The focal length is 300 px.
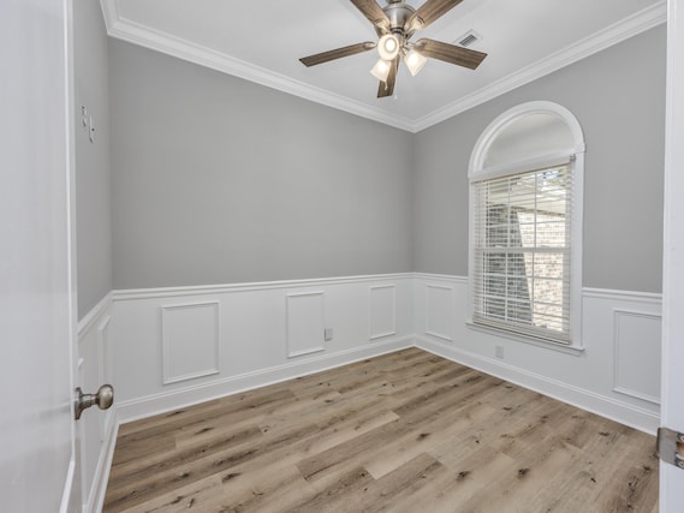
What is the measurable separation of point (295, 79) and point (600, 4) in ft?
7.60

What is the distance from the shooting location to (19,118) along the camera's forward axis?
0.38 m

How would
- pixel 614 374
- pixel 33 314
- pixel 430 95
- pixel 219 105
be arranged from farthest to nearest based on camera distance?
pixel 430 95, pixel 219 105, pixel 614 374, pixel 33 314

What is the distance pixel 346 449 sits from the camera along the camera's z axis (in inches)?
72.3

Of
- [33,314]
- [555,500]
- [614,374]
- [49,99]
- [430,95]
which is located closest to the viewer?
[33,314]

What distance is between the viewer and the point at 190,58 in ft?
7.88

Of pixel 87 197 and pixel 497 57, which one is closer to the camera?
pixel 87 197

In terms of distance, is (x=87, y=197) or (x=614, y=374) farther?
(x=614, y=374)

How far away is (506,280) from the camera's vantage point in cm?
277

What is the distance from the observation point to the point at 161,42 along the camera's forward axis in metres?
2.28

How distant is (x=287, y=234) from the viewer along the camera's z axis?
2.87 metres

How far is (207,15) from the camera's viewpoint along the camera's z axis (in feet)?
6.84

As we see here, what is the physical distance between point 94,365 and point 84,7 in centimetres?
168

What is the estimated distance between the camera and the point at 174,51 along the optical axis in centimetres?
235

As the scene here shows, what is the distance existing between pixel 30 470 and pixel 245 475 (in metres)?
1.63

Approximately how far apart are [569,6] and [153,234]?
3.28 m

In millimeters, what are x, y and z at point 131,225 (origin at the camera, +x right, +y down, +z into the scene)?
(-1504, -226, 2231)

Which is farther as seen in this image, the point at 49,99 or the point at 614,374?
the point at 614,374

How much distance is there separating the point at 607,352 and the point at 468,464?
139 centimetres

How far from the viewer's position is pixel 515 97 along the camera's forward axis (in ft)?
8.62

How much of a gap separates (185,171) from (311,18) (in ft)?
4.75

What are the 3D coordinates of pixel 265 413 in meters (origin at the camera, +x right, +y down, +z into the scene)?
(-0.57, 1.18, 2.26)

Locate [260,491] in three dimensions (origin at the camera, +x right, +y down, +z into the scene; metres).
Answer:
(-0.41, 1.21, 1.55)
